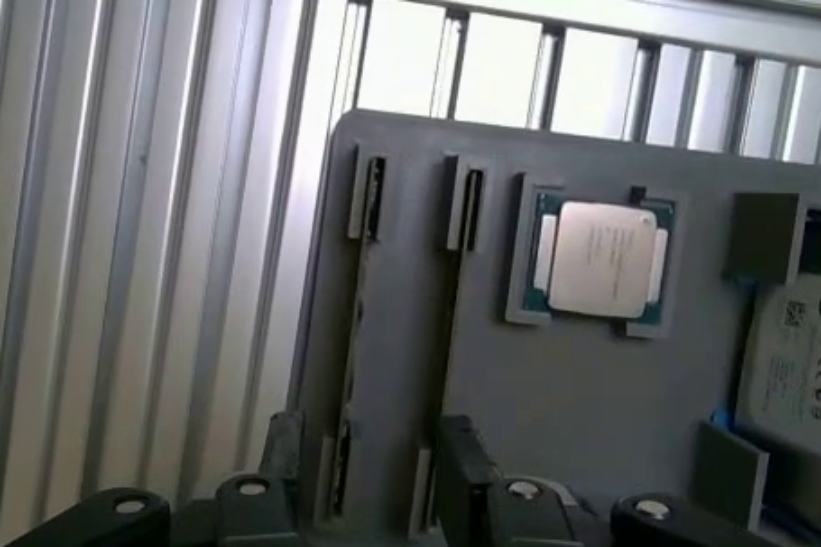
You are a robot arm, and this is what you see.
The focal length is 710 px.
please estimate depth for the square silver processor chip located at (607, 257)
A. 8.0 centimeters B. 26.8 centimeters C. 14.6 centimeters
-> B. 26.8 centimeters
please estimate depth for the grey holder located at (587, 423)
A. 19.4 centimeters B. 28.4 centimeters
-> B. 28.4 centimeters
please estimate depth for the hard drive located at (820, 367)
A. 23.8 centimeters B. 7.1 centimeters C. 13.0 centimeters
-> A. 23.8 centimeters
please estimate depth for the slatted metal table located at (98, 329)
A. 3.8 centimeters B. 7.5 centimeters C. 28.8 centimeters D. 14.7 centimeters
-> C. 28.8 centimeters
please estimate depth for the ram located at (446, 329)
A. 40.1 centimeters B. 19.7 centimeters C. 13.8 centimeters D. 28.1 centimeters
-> D. 28.1 centimeters
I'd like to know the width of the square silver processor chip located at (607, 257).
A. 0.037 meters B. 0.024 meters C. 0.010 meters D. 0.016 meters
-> A. 0.037 meters
